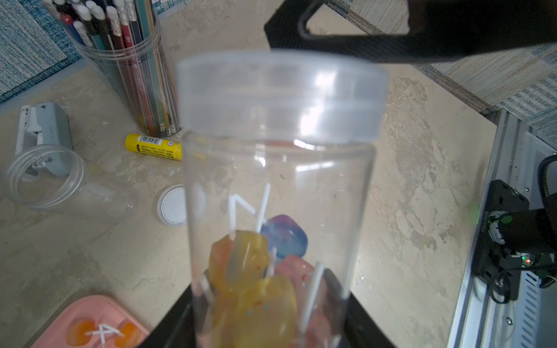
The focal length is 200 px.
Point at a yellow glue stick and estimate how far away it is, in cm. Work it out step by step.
Position in the image: (142, 144)
Opposite edges: (125, 141), (181, 151)
Size in the image = sqrt((181 - 125)**2 + (151 - 141)**2) = 57 px
True size ~ 7.7 cm
Depth = focal length * true size / size in the image = 200 * 7.7 / 57 = 27.0 cm
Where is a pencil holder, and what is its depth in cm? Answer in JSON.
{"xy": [136, 68], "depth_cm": 19.7}
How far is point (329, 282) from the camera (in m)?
0.082
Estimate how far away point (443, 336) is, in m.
0.280
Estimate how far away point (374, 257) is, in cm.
30.1
